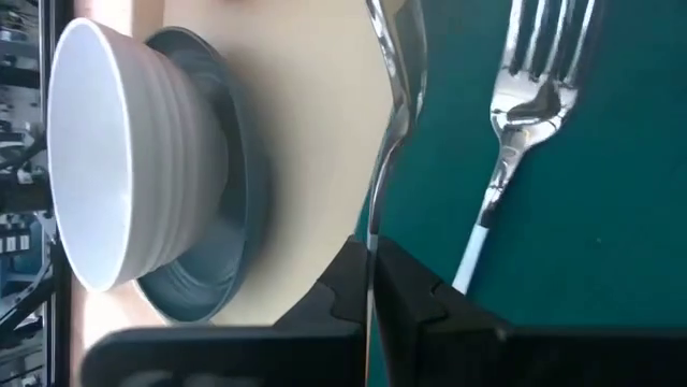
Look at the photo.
Q: quick check: point (x=361, y=168) or the fork at pixel (x=525, y=118) closer to cam?
(A) point (x=361, y=168)
(B) the fork at pixel (x=525, y=118)
A: B
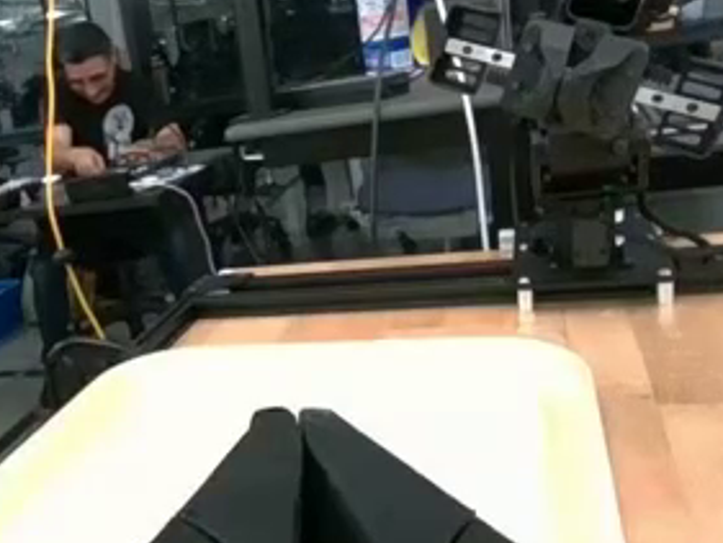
Q: quick check: point (x=593, y=279) or the person at pixel (x=99, y=104) closer to cam?
(A) point (x=593, y=279)
(B) the person at pixel (x=99, y=104)
A: A
